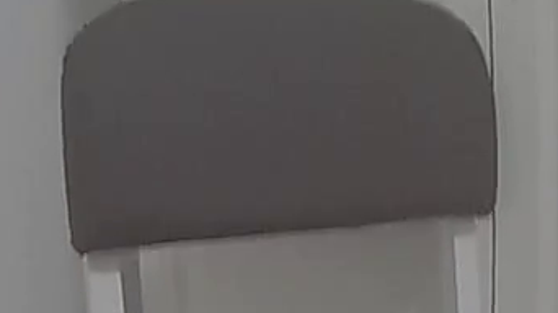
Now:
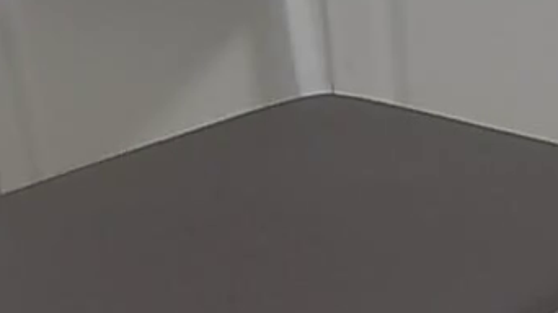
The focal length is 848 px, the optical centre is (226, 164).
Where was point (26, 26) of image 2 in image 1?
[201, 279]
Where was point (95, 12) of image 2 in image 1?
[270, 274]
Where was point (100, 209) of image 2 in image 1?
out of view
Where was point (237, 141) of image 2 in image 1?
out of view
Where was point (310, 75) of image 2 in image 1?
out of view
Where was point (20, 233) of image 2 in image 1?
out of view
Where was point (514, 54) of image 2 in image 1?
out of view
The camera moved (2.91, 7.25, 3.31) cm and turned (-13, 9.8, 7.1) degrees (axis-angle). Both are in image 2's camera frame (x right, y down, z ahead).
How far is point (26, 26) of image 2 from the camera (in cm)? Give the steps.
In image 1: (201, 279)
Lens distortion: small
Without the rotation = (201, 279) rotated by (13, -9.8, -7.1) degrees = (57, 97)
Parallax in y = 97 − 26 = 71 px
Pixels from centre = 97 − 164 = -67 px
Depth = (focal length × move down − pixels from centre × move ahead) ÷ parallax = (848 × 7.25 − (-67) × 3.31) ÷ 71 = (6148 − (-221.77)) ÷ 71 = 6369.77 ÷ 71 = 89.7 cm
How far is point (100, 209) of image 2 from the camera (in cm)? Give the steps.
In image 1: out of view, so can't triangulate
Estimated depth ≈ 56.8 cm
